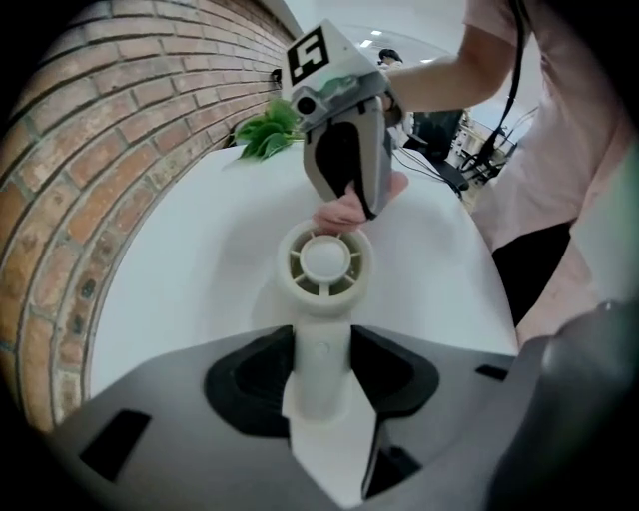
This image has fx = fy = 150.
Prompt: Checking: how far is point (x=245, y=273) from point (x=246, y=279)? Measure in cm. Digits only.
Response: 0.7

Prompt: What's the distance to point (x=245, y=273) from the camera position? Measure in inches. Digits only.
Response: 5.6

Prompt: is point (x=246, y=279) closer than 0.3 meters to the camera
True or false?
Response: True

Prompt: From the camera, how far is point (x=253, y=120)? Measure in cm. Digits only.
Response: 22.8

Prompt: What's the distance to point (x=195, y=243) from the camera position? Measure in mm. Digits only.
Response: 162

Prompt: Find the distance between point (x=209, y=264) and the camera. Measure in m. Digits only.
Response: 0.146

